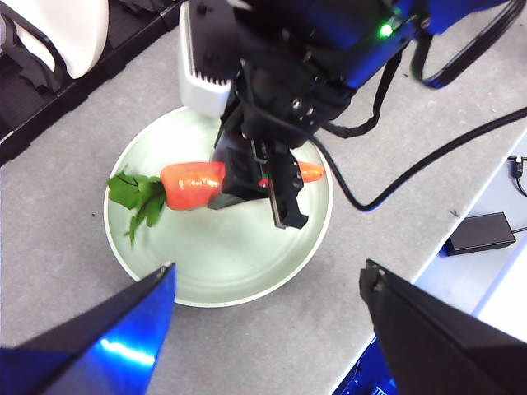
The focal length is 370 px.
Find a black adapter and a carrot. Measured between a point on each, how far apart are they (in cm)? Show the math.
Black adapter: pixel (482, 233), depth: about 109.3 cm
Carrot: pixel (191, 183), depth: about 29.6 cm
Difference in the image plane: about 68.9 cm
Depth difference = 109.3 - 29.6 = 79.7 cm
Straight-line distance = sqrt(difference in the image plane^2 + depth difference^2) = sqrt(68.9^2 + 79.7^2) = 105.4 cm
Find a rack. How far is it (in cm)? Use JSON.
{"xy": [49, 91], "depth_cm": 39.9}
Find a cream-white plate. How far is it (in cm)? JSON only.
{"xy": [75, 34], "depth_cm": 38.0}
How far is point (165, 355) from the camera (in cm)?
29.9
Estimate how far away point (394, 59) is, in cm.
21.9
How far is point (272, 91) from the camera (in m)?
0.21
